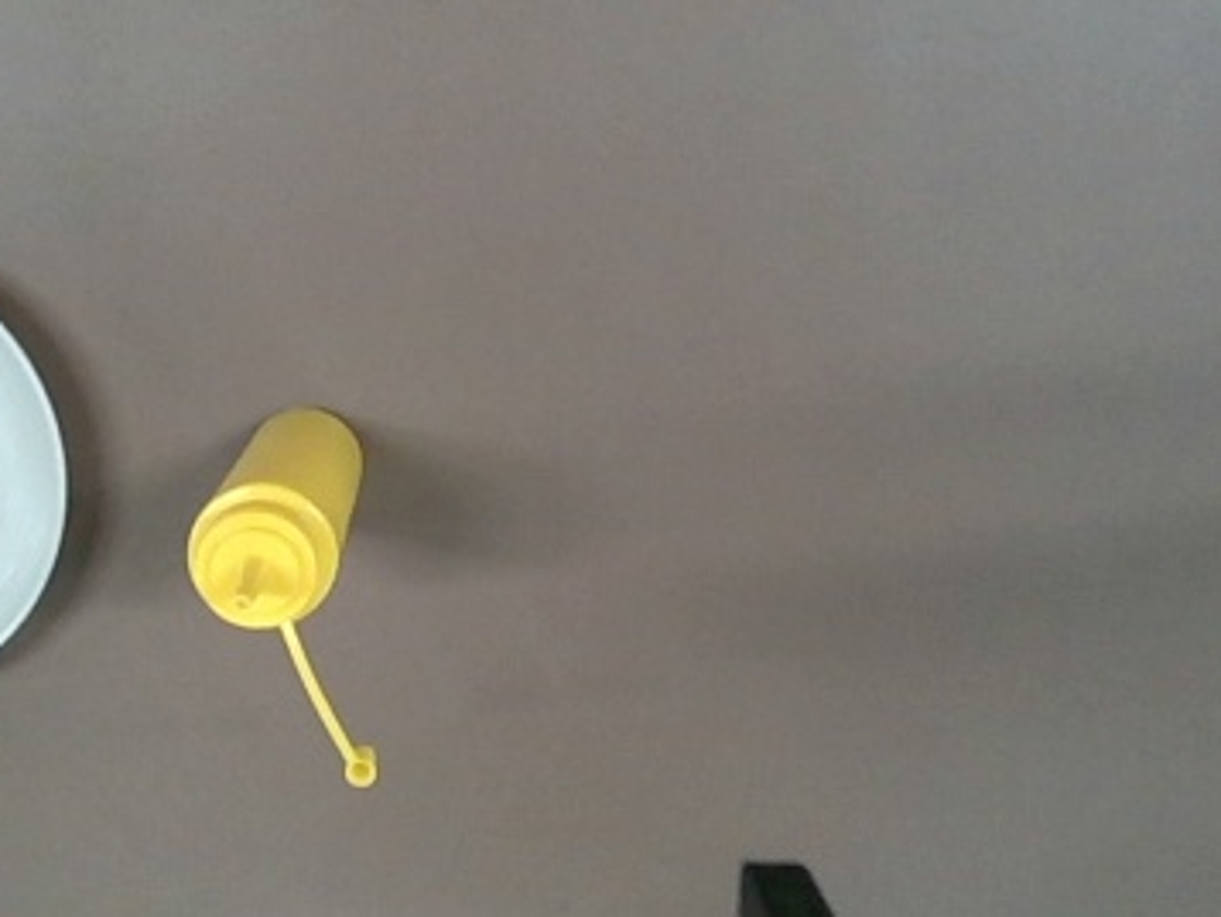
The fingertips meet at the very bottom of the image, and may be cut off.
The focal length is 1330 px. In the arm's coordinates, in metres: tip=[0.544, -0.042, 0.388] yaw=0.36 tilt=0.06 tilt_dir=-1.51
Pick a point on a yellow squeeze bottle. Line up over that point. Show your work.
Yellow squeeze bottle: at (271, 532)
Going straight down, the gripper lands at: (430, 394)
Gap right in the picture ≈ -0.046 m
Gap up in the picture ≈ -0.019 m
Picture right, in the arm's axes = (cos(yaw), sin(yaw)) = (cos(0.36), sin(0.36)) = (0.936, 0.352)
Picture up, in the arm's axes = (-sin(yaw), cos(yaw)) = (-0.352, 0.936)
Move = gap right · picture right + gap up · picture up = -0.046 · (0.936, 0.352) + (-0.019) · (-0.352, 0.936) = (-0.036, -0.034) m
Goal = tip + move = (0.544, -0.042) + (-0.036, -0.034) = (0.508, -0.076) m
Length of the move = √((-0.036)² + (-0.034)²) = 0.050 m
Already lined up (within 0.02 m)? 0.050 ≥ 0.02, so no
